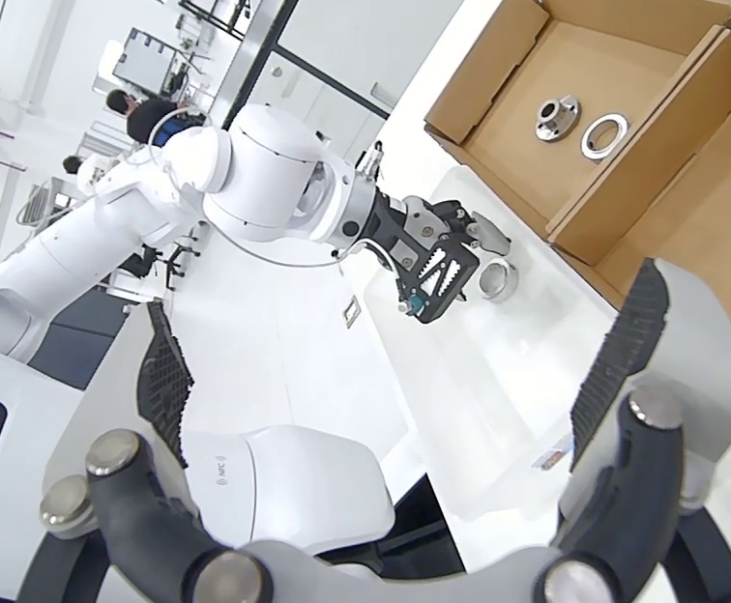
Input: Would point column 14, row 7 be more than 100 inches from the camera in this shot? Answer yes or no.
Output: yes
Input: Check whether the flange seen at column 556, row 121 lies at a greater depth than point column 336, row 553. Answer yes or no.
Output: no
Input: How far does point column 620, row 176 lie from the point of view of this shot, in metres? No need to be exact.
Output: approximately 0.36 metres
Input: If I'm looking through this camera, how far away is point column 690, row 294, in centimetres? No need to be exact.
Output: approximately 8 centimetres
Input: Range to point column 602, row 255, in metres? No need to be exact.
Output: approximately 0.41 metres
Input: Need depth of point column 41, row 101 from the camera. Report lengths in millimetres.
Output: approximately 5391 millimetres
